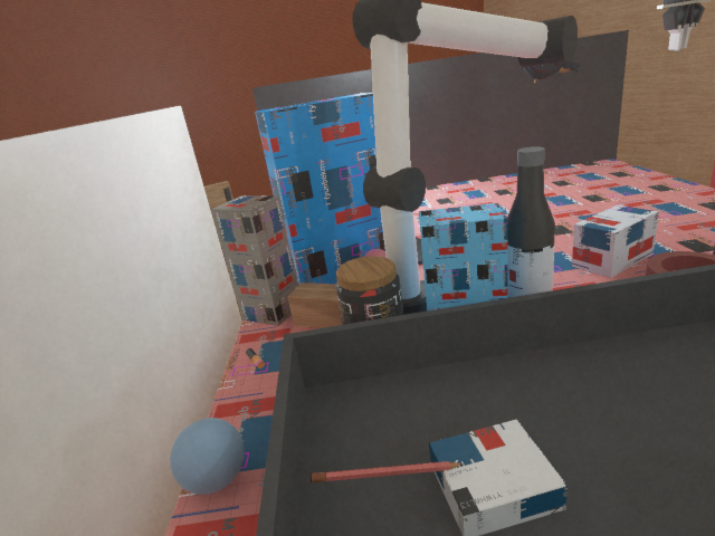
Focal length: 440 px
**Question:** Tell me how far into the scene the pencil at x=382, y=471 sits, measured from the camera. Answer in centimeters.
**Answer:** 36 centimetres

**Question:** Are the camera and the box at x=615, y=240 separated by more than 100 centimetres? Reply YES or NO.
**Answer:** NO

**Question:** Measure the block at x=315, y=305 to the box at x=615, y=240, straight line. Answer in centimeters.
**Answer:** 45 centimetres

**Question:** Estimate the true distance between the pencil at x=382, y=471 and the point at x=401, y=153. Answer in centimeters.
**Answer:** 37 centimetres

